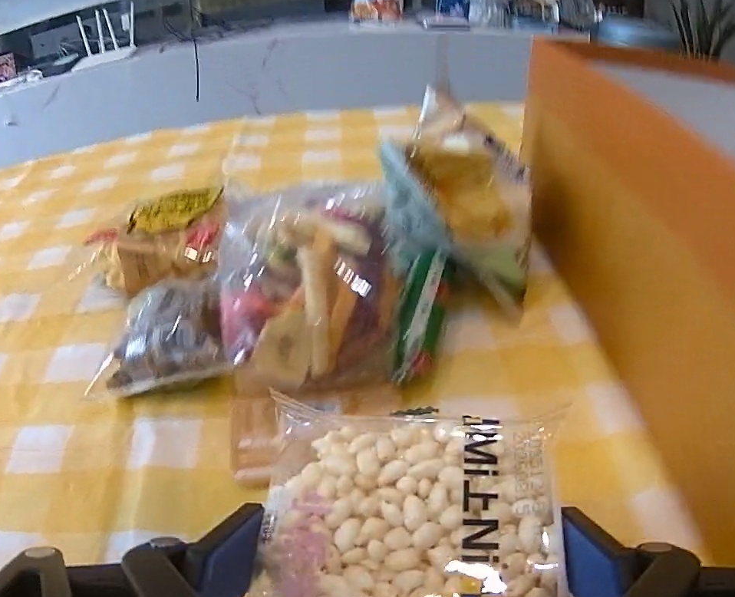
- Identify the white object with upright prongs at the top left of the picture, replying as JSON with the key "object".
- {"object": "wireless router"}
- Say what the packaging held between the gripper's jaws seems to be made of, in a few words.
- Clear plastic
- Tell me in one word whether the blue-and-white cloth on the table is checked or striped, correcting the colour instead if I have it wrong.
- Yellow
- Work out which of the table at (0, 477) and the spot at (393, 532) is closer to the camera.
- the spot at (393, 532)
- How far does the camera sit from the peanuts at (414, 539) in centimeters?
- 11.3 centimetres
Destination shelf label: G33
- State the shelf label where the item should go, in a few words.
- Shelf G33
